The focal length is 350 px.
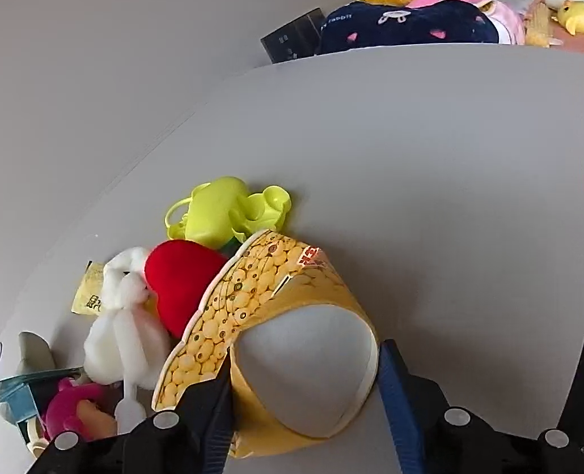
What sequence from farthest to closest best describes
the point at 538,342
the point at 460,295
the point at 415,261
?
the point at 415,261, the point at 460,295, the point at 538,342

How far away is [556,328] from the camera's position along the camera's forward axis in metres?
0.10

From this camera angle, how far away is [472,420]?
0.216 feet

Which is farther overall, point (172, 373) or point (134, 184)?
point (134, 184)

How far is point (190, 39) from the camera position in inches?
17.72

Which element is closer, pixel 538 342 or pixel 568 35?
pixel 538 342

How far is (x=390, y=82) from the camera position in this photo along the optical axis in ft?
0.93

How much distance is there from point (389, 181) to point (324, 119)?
11.5cm

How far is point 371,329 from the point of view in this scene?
0.357 feet

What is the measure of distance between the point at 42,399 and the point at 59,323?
14.4cm

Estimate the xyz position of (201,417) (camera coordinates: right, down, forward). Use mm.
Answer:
(-23, 44, 76)

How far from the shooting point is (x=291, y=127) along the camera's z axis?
0.967 feet

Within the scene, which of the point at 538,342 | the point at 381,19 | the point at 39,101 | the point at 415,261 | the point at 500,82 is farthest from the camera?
the point at 381,19

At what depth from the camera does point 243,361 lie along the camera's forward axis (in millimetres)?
95

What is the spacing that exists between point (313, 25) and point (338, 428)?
0.68 metres

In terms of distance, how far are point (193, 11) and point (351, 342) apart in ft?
1.75

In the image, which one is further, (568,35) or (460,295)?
(568,35)

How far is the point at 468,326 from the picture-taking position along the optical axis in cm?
11.6

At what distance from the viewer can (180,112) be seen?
18.65 inches

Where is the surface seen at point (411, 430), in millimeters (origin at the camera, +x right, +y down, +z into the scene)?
(28, 46, 70)

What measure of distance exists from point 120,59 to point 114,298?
384 mm

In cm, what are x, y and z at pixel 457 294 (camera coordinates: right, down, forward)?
(6.6, 2.2, 12.7)

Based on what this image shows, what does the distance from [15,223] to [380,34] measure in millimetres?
567
